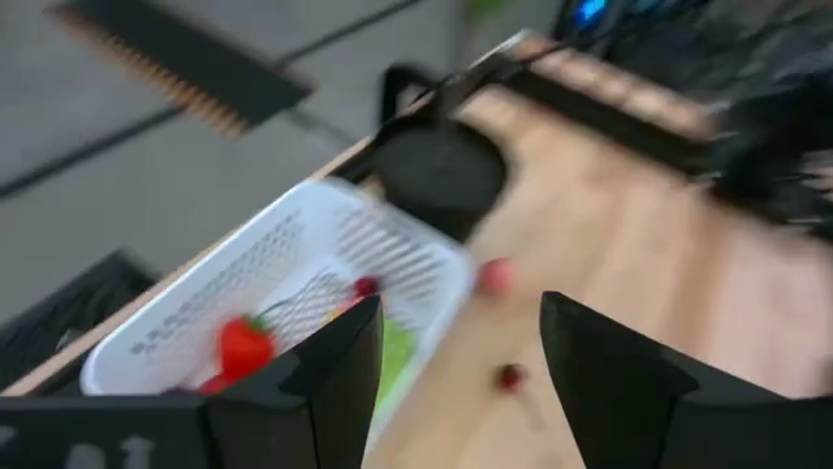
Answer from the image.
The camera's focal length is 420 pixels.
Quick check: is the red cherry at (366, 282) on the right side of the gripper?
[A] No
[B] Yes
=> A
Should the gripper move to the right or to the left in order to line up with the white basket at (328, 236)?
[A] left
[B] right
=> A
